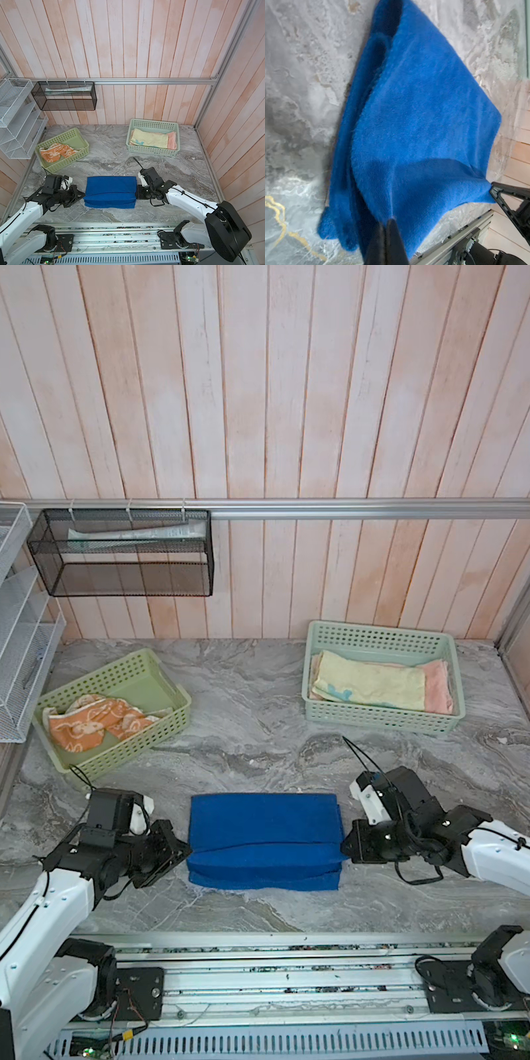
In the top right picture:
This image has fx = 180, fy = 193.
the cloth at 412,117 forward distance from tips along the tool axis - 8 centimetres
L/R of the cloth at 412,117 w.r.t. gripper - right
